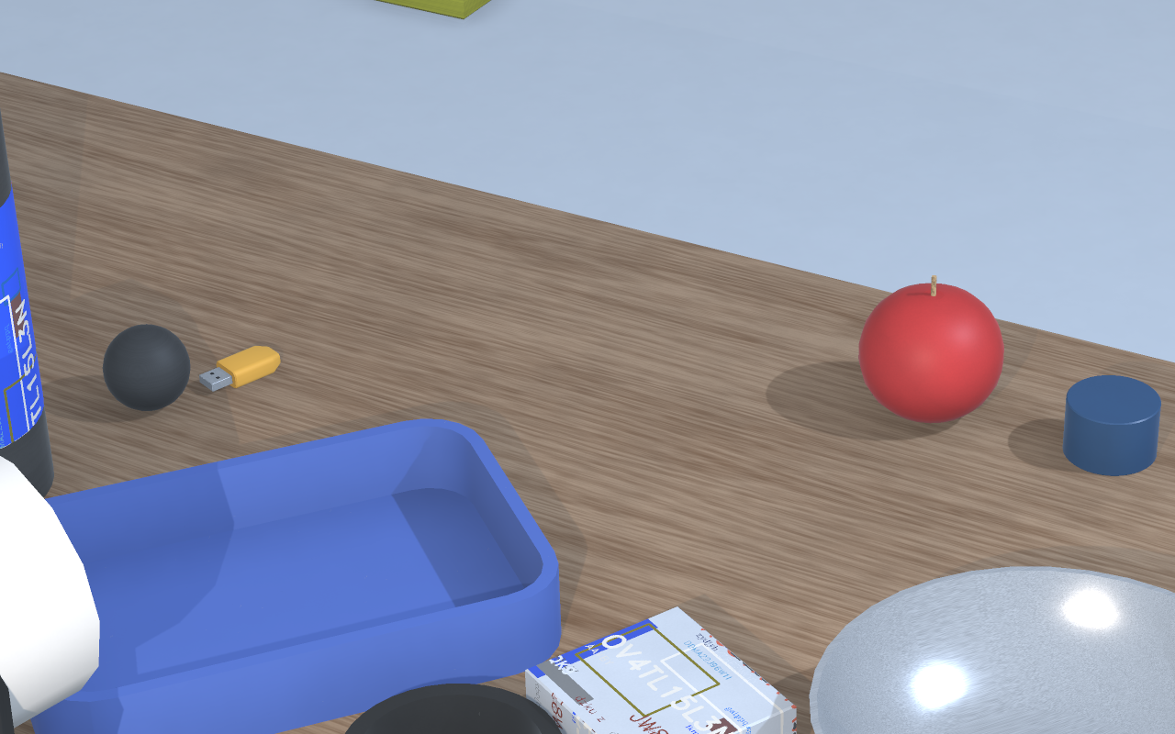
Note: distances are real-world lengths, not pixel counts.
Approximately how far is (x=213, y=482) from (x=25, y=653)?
0.365m

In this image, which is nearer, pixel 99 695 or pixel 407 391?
pixel 99 695

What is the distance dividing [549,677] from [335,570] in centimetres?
15.9

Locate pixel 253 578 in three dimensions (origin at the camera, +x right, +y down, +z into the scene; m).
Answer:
(-0.150, 0.095, 1.285)

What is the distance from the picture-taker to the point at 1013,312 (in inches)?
122.28

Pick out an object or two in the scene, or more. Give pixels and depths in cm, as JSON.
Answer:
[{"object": "ball", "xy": [146, 367], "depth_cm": 138.9}, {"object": "tray", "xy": [306, 583], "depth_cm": 128.1}]

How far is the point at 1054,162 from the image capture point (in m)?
3.405

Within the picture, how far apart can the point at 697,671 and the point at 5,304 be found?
36.3cm

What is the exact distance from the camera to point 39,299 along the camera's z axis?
151.5cm

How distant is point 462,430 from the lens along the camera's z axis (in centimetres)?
132.2

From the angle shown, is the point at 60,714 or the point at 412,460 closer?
the point at 60,714

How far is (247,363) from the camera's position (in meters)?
1.433

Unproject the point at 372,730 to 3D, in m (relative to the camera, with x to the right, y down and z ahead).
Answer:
(-0.087, 0.148, 1.160)

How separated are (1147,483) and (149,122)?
0.663 meters

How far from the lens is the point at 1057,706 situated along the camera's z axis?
1.185 meters

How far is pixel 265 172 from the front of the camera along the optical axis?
1635 millimetres

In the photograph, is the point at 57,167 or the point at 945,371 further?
the point at 57,167

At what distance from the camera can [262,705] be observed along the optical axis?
1.185 m
